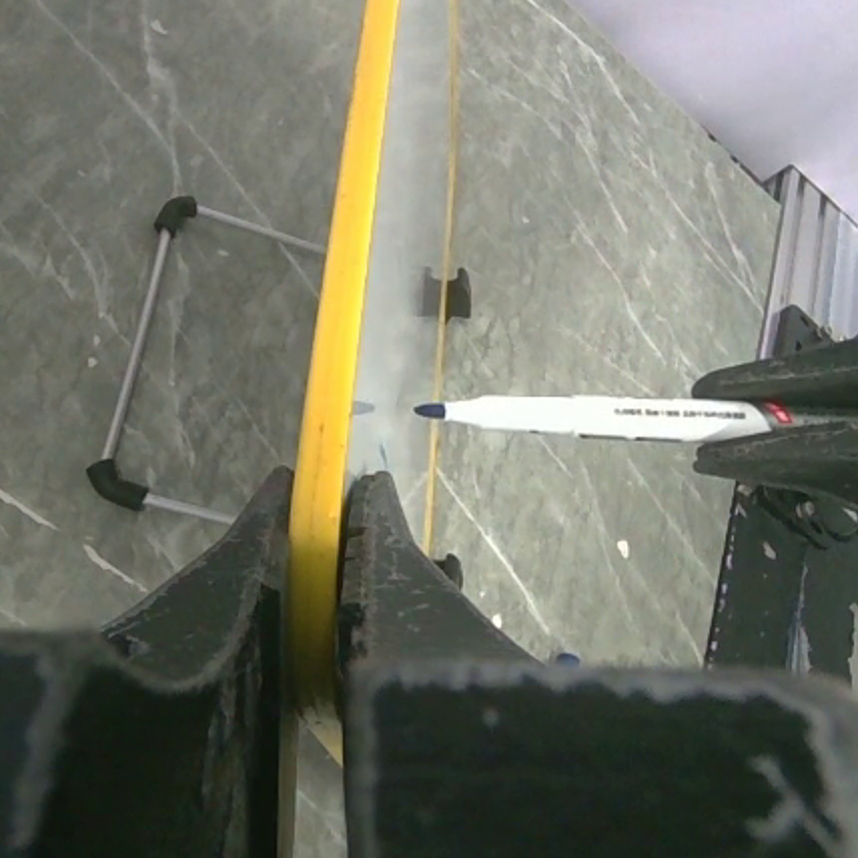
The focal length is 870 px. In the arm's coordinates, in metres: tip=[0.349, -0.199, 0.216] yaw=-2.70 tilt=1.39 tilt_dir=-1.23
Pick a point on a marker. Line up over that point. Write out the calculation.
Marker: pixel (632, 419)
Going straight down, the gripper lands at: (331, 488)
Error right in the picture ≈ 0.074 m
Error up in the picture ≈ 0.029 m
Picture right, in the arm's axes = (cos(yaw), sin(yaw)) = (cos(-2.70), sin(-2.70)) = (-0.904, -0.427)
Picture up, in the arm's axes = (-sin(yaw), cos(yaw)) = (0.427, -0.904)
Move = error right * picture right + error up * picture up = 0.074 * (-0.904, -0.427) + 0.029 * (0.427, -0.904) = (-0.055, -0.058) m
New position = tip + move = (0.349, -0.199) + (-0.055, -0.058) = (0.294, -0.257) m
Length of the move = sqrt((-0.055)^2 + (-0.058)^2) = 0.080 m
Lined up to begin with (within 0.02 m)? 0.080 >= 0.02, so no
